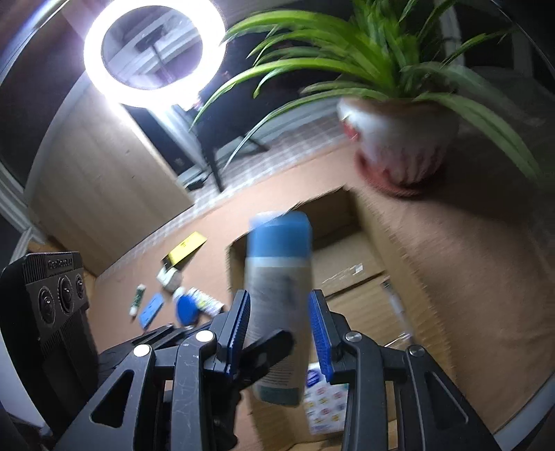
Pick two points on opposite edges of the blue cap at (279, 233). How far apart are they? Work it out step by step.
Actual size ≈ 2.7 cm
Edge pixels: (279, 215), (279, 256)
Apparent size = 256 - 215 = 41 px
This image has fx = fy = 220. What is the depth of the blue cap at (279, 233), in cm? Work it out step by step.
Distance = focal length · actual size / apparent size = 220 · 2.7 / 41 = 14.5 cm
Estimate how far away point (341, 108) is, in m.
0.21
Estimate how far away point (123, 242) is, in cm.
52.5
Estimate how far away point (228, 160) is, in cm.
52.1
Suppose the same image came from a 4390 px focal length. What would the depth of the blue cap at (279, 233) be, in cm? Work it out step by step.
Distance = focal length · actual size / apparent size = 4390 · 2.7 / 41 = 289.1 cm
